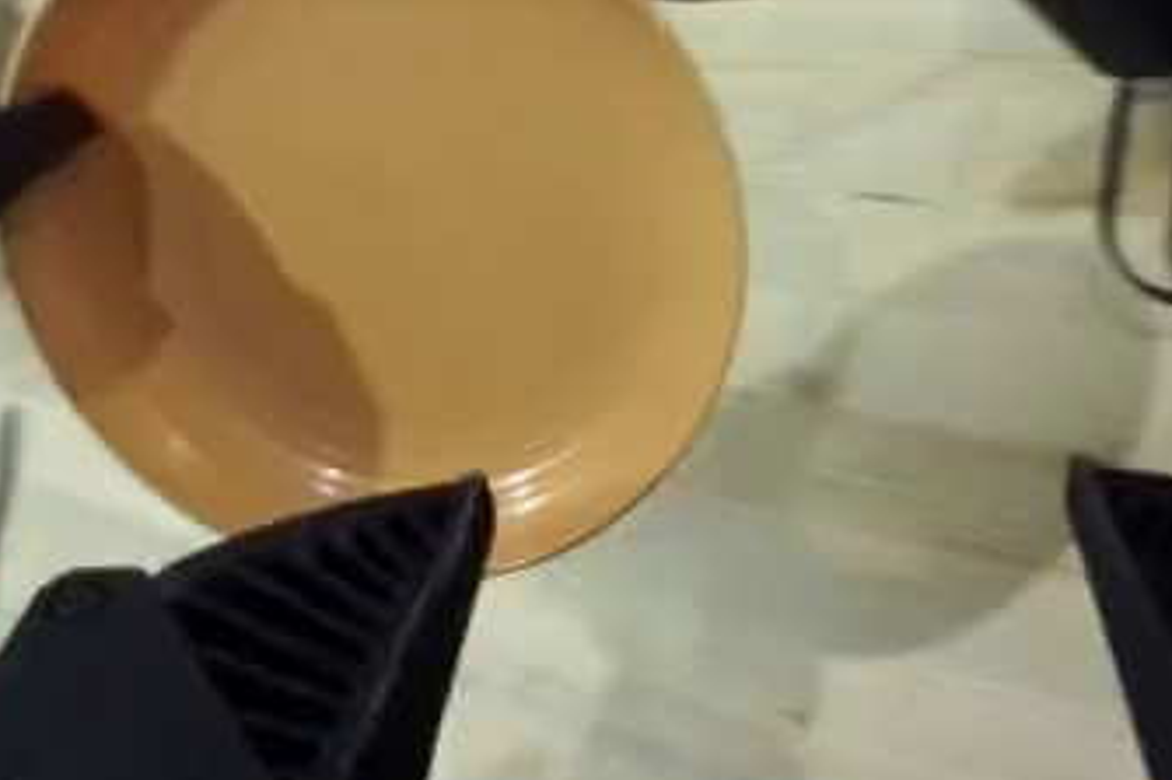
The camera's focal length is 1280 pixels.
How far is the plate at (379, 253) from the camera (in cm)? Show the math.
Real span: about 16.6 cm
Edge pixels: (79, 161), (742, 246)
Span in pixels = sqrt((742 - 79)^2 + (246 - 161)^2) = 668 px
Distance = focal length * real span / span in pixels = 1280 * 16.6 / 668 = 31.8 cm
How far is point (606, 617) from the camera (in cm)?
54.7
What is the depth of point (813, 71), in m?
0.571
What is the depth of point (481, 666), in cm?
57.5
